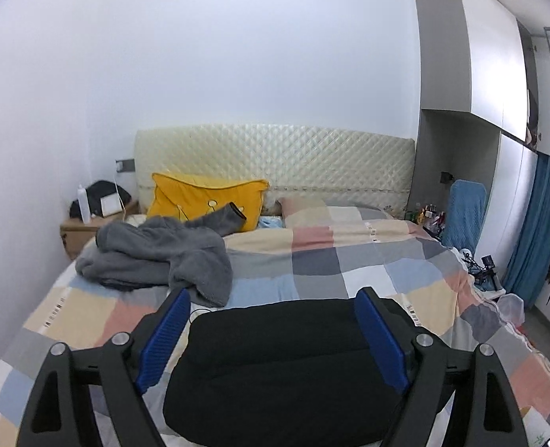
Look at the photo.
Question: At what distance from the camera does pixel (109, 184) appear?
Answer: About 1318 mm.

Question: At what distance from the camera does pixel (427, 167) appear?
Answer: About 1389 mm.

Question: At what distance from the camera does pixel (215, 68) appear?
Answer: About 1165 mm.

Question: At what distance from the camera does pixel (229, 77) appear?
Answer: About 1191 mm.

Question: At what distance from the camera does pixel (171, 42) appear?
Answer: About 1067 mm.

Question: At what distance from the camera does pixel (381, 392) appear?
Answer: About 289 mm.

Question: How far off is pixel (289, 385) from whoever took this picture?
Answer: About 297 mm.

